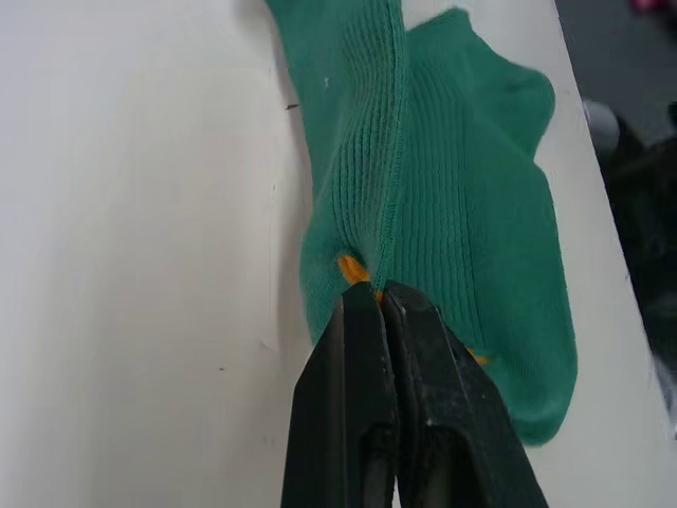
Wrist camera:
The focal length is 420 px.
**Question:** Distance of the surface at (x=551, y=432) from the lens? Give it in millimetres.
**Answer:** 160mm

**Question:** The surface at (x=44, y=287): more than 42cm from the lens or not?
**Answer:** nope

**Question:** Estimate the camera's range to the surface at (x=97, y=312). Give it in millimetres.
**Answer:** 166mm

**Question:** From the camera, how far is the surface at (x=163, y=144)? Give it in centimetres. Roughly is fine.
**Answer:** 20cm

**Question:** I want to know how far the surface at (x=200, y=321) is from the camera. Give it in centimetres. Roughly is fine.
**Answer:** 17cm

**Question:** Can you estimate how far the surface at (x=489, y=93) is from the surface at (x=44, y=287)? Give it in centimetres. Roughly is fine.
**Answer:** 23cm

